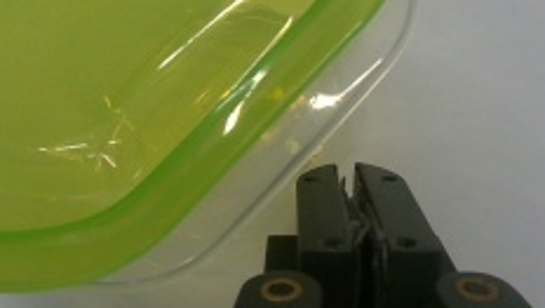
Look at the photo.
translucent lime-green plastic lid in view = 1
